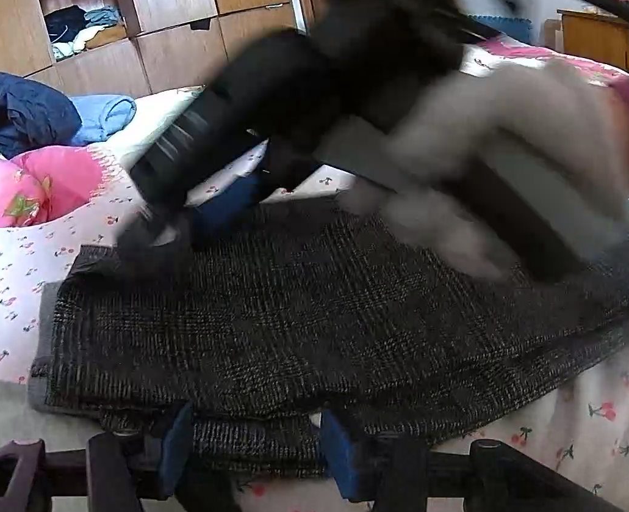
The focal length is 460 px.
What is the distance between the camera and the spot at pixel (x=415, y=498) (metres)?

0.071 m

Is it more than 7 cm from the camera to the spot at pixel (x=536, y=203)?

Yes

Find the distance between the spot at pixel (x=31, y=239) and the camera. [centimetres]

42.3 cm

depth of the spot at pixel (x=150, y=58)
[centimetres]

205.1 cm

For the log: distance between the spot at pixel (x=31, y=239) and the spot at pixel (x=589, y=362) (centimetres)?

50.2 cm

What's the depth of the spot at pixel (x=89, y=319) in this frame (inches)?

8.5 in

